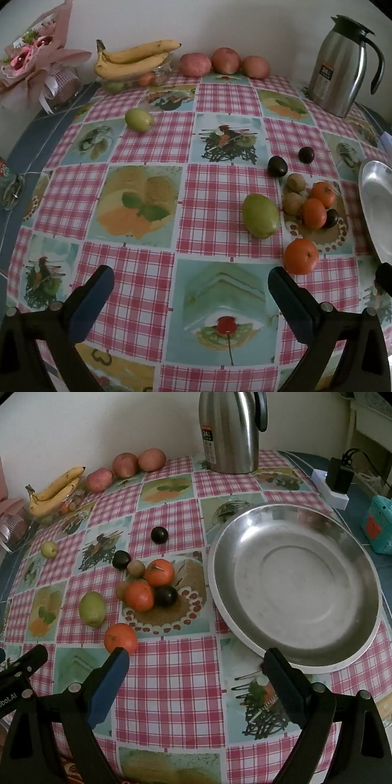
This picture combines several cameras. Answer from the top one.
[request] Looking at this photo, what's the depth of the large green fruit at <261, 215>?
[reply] Roughly 7.1in.
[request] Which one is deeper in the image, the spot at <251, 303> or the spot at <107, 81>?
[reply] That's the spot at <107, 81>.
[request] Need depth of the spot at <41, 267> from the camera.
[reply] That's 7.1in.
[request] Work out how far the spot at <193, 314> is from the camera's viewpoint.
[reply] Somewhere near 6.2in.
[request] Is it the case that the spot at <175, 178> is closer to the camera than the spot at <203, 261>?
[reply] no
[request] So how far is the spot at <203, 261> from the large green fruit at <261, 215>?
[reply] The distance is about 3.0in.
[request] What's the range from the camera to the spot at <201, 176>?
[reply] Roughly 9.6in.
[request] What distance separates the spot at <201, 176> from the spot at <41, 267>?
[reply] Close to 10.5in.
